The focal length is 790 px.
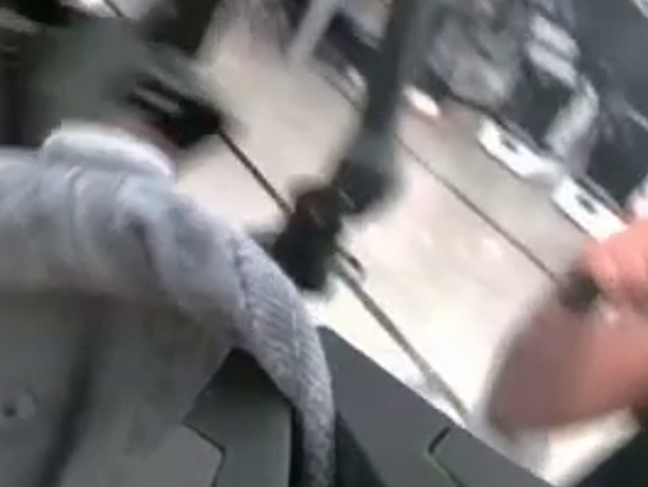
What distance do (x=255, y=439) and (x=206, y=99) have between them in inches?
7.86

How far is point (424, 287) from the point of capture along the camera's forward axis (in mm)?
3233

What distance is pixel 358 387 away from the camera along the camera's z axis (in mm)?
85

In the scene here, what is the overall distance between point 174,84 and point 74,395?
16.3 cm

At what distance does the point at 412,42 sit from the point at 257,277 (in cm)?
71.4

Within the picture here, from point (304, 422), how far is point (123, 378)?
37mm

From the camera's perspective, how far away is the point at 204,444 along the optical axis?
0.232 ft

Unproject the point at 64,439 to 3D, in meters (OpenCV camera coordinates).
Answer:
(-0.038, 0.029, 0.112)

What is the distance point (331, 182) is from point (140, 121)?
20.79 inches

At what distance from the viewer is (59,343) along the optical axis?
10.8cm

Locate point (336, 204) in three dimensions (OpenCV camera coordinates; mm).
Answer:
(9, -38, 771)

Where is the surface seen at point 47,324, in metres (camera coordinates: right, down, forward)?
(-0.038, 0.011, 0.106)

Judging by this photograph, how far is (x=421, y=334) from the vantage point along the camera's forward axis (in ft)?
9.453

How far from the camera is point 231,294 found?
0.091m

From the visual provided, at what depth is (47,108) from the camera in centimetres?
18.0

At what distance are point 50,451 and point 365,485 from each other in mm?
61

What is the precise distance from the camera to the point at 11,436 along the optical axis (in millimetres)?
112

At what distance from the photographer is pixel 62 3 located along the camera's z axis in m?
0.197
